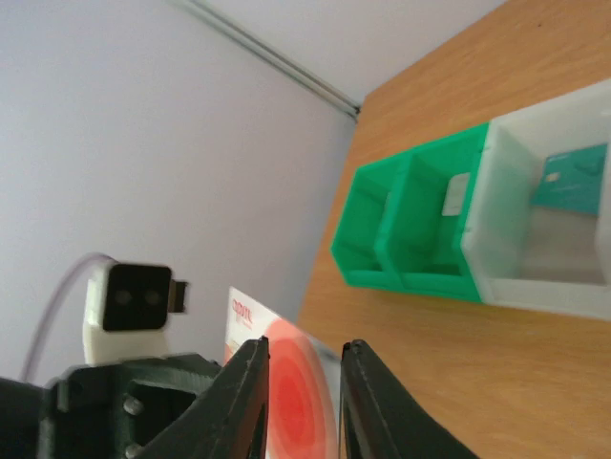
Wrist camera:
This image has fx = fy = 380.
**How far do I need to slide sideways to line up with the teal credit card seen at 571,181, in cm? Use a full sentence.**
The lateral move that lines the hand up with the teal credit card seen at 571,181 is 25.2 centimetres to the right.

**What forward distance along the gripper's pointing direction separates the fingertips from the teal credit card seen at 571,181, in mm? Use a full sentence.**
The along-axis distance from the fingertips to the teal credit card seen at 571,181 works out to 267 millimetres.

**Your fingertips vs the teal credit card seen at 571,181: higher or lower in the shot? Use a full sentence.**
In the shot, the fingertips appear lower than the teal credit card seen at 571,181.

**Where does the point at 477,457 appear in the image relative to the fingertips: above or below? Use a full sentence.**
The point at 477,457 appears below the fingertips in the image.

